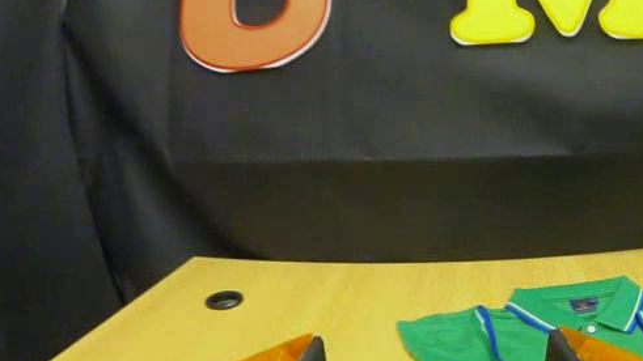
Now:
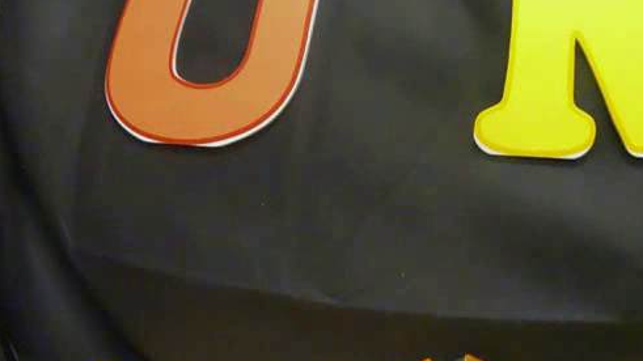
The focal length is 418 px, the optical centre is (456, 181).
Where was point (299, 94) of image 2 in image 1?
[329, 23]
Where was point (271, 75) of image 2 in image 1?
[308, 13]
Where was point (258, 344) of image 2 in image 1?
[318, 204]
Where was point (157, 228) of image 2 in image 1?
[237, 131]
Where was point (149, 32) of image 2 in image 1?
out of view
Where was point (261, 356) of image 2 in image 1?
[320, 213]
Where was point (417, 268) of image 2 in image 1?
[423, 127]
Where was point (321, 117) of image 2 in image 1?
[346, 35]
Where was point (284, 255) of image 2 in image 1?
[332, 131]
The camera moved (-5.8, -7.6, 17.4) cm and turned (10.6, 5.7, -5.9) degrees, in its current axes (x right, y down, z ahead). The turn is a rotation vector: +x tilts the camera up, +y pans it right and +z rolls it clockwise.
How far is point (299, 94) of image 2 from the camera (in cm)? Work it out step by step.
Same point in image 1: (329, 23)
Lens distortion: too large to triangulate
Depth ≈ 36.0 cm
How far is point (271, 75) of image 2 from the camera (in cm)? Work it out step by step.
Same point in image 1: (308, 13)
Lens distortion: too large to triangulate
Depth ≈ 36.0 cm
